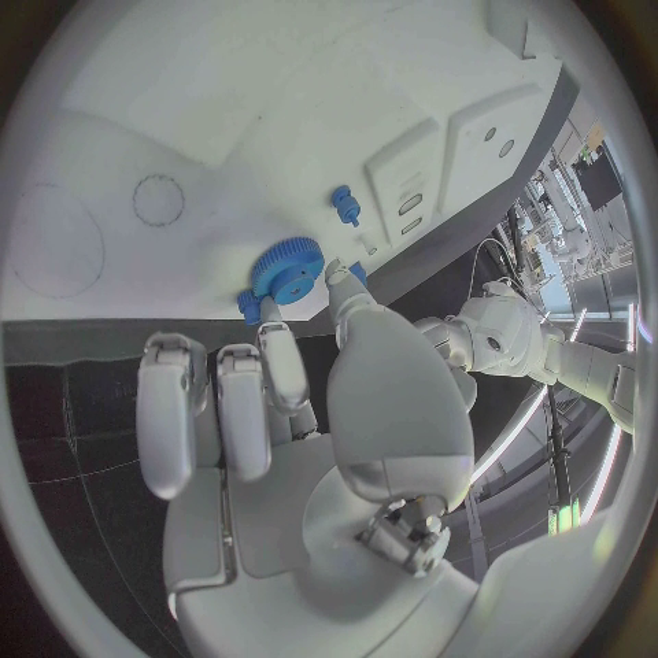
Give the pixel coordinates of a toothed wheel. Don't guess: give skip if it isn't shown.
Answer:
(285, 267)
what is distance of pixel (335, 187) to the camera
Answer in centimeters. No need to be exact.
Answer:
10 cm
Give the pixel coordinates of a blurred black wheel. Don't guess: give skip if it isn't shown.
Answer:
skip
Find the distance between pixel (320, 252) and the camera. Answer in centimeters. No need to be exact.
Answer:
14 cm
